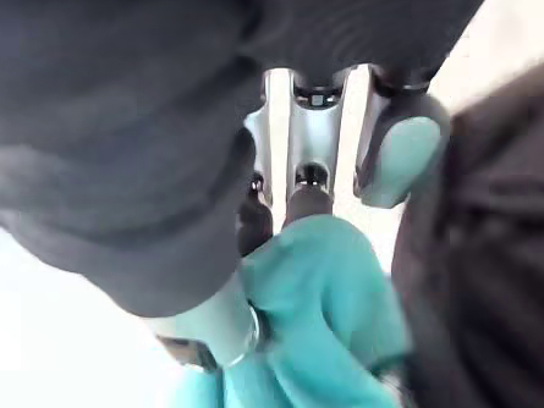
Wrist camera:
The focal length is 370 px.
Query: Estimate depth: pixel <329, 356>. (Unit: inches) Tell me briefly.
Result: Pixel <329, 356> has a depth from the camera of 3.7 inches.
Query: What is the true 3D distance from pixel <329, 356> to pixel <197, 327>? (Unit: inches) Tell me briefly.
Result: As the crow flies, pixel <329, 356> to pixel <197, 327> is 1.4 inches.
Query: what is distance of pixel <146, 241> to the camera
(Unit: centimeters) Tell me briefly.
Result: From the viewpoint of this photo, pixel <146, 241> is 6.4 centimeters away.
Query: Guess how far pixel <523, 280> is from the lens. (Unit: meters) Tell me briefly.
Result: The estimated depth of pixel <523, 280> from the camera is 0.123 meters.
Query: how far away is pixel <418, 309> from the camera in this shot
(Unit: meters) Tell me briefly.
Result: Pixel <418, 309> sits 0.140 meters from the camera.
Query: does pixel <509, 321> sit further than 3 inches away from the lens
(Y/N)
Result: Y
